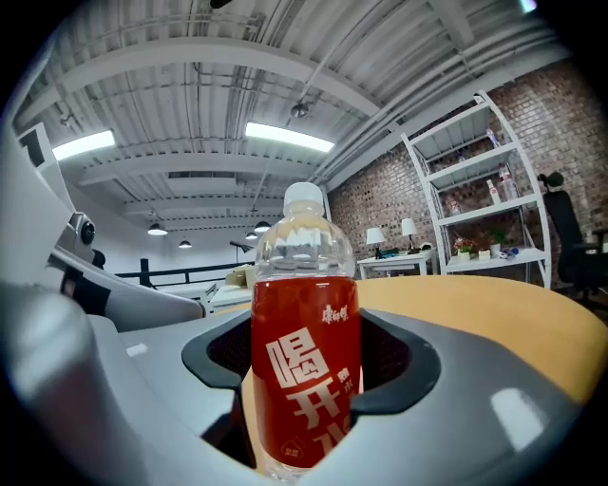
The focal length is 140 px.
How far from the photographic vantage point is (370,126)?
1.739 metres

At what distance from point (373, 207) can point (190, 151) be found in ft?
11.053

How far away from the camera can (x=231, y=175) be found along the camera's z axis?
2674 millimetres

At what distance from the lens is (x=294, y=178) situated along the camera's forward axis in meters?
3.570

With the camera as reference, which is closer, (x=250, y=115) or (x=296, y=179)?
(x=250, y=115)

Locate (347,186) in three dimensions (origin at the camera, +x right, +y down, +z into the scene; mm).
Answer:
(793, -1128, 2777)

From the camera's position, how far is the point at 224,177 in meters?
2.642

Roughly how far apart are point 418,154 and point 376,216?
3.844ft

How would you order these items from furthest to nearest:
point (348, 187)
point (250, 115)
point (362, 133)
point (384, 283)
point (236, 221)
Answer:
point (236, 221) → point (348, 187) → point (362, 133) → point (250, 115) → point (384, 283)

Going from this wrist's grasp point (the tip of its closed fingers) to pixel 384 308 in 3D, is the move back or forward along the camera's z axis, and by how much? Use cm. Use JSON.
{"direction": "forward", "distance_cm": 25.0}

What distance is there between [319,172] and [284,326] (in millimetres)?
3189

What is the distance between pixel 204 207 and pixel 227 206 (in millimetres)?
641

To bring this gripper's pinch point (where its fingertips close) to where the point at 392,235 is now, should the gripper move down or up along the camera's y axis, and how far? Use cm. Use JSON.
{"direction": "up", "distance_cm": 14.3}

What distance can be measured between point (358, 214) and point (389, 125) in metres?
1.565

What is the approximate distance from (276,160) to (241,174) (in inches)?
34.31

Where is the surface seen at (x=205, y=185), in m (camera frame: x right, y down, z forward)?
(-1.989, -1.089, 2.338)

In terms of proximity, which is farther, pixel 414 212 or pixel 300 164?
pixel 300 164

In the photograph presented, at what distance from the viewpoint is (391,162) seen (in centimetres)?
188.8

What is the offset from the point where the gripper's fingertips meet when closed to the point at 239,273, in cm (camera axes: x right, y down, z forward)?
(-46.6, 17.0, 82.0)

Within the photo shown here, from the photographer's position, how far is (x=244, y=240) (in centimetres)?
550.9

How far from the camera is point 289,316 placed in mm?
62

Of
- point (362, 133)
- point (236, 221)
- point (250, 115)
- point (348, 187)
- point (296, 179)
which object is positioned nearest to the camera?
point (250, 115)

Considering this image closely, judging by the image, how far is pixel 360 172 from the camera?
244.6 centimetres

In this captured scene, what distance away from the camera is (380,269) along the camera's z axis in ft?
5.064

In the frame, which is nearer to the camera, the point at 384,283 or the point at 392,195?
the point at 384,283

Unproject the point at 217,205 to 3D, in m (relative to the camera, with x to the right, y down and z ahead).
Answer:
(-2.581, -1.025, 3.607)

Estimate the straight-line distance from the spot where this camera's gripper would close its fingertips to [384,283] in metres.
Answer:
0.658
